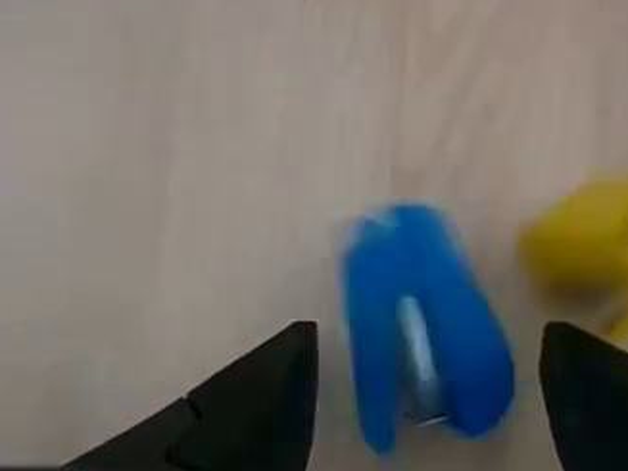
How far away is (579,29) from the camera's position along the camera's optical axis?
0.457ft

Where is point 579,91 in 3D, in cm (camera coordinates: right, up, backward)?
(5.9, 3.2, -13.5)

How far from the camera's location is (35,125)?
0.469 feet

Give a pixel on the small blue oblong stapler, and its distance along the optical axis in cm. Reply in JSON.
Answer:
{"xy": [415, 331], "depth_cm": 10.5}

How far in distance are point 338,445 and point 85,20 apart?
0.112 metres

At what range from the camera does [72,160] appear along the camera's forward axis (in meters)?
0.140

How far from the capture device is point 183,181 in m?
0.136

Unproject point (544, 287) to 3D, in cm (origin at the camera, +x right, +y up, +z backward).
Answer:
(4.6, -1.0, -12.1)

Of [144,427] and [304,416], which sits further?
[304,416]

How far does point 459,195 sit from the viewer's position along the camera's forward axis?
0.129m

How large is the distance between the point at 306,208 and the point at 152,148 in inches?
1.44

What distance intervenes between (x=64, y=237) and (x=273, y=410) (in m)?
0.077

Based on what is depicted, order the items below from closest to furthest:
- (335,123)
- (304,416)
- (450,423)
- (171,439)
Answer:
(171,439) → (304,416) → (450,423) → (335,123)

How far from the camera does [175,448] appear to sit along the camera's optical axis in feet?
0.214

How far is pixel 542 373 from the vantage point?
10.0 centimetres

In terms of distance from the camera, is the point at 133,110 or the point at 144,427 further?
the point at 133,110

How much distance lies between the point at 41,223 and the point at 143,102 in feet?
0.111

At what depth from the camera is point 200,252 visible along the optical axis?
13.0 cm
